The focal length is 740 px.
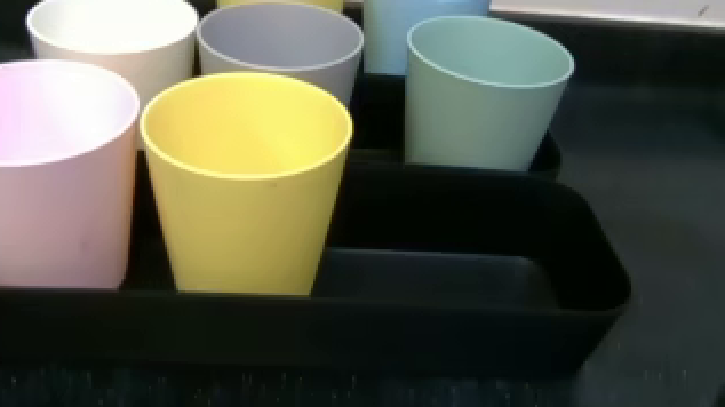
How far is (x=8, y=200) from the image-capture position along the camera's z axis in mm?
233

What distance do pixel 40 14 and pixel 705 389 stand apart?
12.91 inches

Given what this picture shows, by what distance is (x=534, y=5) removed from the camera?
19.23 inches

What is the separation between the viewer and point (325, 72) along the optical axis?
327 mm

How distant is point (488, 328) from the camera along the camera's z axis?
0.271 meters

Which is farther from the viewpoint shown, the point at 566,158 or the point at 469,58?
the point at 566,158

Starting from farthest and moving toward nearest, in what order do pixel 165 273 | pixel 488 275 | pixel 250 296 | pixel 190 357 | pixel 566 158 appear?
pixel 566 158
pixel 488 275
pixel 165 273
pixel 190 357
pixel 250 296

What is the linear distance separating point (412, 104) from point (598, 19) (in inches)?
8.56

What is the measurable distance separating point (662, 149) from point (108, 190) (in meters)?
0.337

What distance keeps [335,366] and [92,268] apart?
0.324ft

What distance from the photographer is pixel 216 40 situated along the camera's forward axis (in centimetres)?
34.9

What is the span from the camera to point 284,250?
0.260 m

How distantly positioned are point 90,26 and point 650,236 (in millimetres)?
298

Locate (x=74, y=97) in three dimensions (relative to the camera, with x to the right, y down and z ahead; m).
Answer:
(-0.114, -0.042, 0.284)

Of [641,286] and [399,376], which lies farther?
[641,286]

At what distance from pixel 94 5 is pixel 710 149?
0.367 meters

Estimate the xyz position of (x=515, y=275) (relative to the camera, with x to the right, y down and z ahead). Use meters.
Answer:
(0.069, 0.033, 0.344)

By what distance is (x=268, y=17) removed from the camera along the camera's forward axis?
36.1 cm

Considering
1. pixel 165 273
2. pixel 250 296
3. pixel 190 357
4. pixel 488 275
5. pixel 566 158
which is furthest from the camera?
pixel 566 158

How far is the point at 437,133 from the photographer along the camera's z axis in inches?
13.02

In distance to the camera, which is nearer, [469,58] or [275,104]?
[275,104]

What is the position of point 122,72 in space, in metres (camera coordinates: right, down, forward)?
(-0.103, -0.056, 0.310)

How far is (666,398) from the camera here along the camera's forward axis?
11.69 inches
